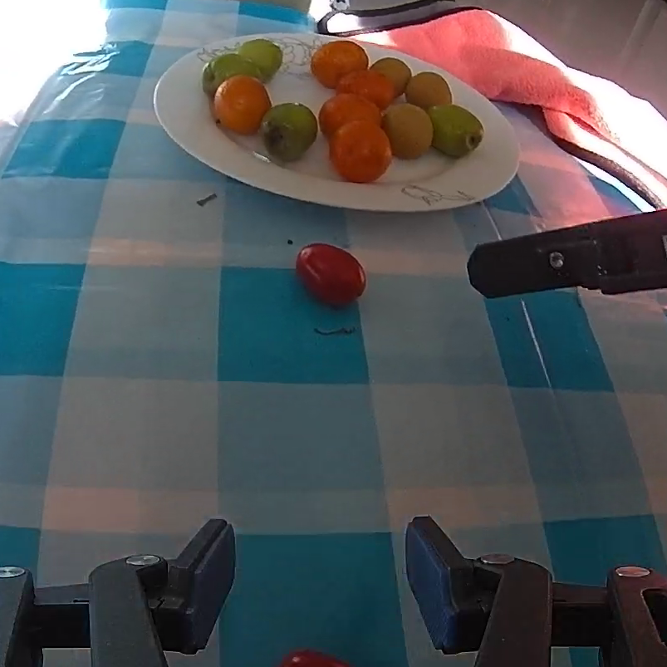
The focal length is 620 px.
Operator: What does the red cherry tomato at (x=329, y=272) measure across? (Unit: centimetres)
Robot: approximately 2.9 cm
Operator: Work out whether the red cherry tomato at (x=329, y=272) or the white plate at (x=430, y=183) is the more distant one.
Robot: the white plate
